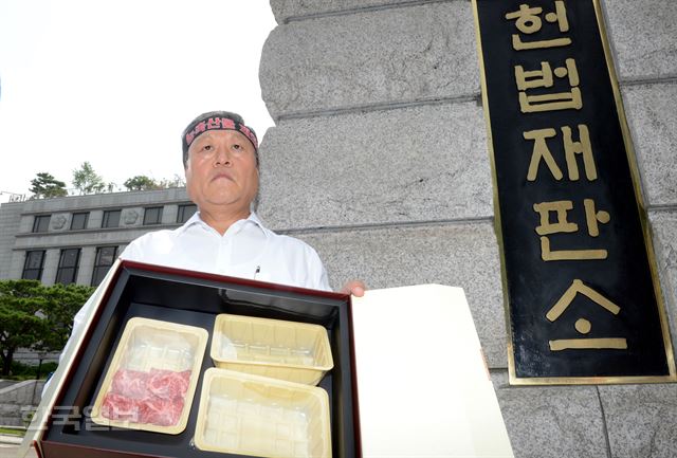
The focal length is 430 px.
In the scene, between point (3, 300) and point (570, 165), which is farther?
point (3, 300)

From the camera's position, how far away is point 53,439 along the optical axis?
97 centimetres

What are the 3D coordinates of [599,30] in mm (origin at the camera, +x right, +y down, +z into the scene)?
(1978, -1508, 3240)

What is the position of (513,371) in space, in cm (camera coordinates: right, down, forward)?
(106, 87, 259)

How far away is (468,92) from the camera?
3.24 meters

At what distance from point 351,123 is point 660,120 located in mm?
2182

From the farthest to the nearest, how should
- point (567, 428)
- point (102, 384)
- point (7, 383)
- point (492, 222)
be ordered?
point (7, 383)
point (492, 222)
point (567, 428)
point (102, 384)

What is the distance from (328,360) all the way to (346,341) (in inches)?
5.2

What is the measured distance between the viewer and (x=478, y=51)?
130 inches

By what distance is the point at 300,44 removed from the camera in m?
3.55

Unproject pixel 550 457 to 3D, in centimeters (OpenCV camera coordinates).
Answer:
(121, 130, 243)

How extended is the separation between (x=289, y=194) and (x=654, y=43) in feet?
9.64

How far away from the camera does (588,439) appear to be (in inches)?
96.3

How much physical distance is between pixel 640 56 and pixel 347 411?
346 cm

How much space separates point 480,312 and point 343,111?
1.81 meters

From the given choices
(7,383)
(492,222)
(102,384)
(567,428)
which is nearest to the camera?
(102,384)

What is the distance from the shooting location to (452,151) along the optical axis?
3.12 metres

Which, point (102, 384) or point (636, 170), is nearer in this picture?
point (102, 384)

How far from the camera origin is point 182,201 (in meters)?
39.8

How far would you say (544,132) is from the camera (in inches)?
117

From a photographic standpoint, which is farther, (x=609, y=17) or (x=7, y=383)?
(x=7, y=383)

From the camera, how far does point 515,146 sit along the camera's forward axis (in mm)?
3025

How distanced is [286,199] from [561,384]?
215cm
